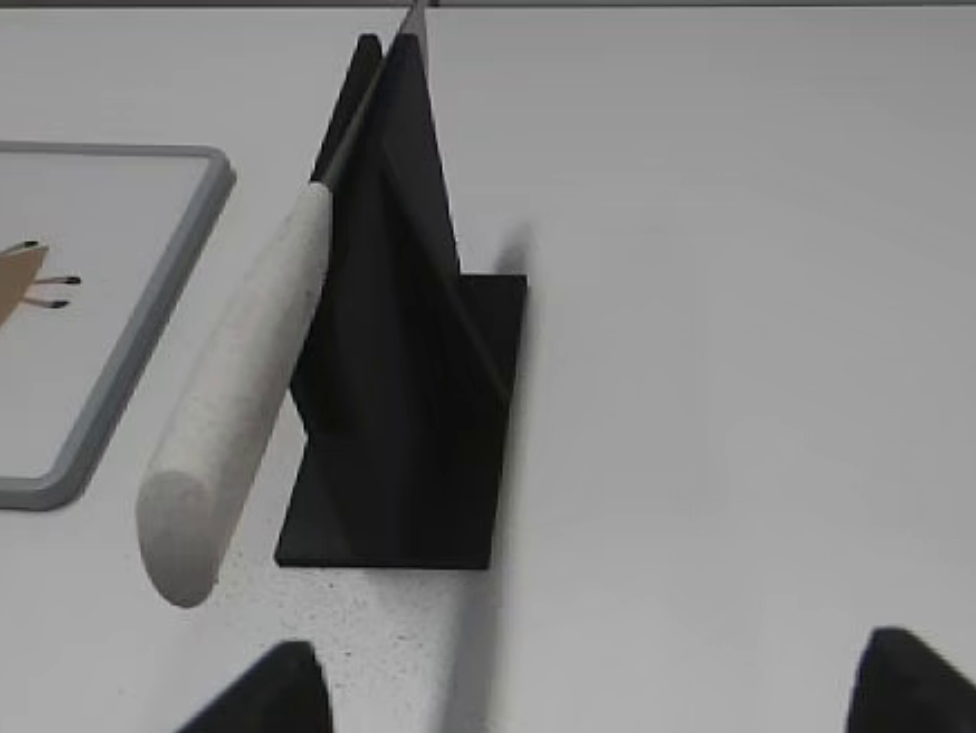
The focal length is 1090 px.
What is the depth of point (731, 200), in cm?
51.6
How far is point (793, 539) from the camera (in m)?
0.395
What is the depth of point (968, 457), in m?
0.415
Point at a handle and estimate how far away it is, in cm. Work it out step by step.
Position in the image: (240, 387)
Opposite edges: (193, 373), (280, 406)
Size in pixels = sqrt((280 - 193)^2 + (406 - 373)^2) = 93 px
Actual size ≈ 2.1 cm
Depth = focal length * actual size / size in pixels = 1090 * 2.1 / 93 = 24.6 cm
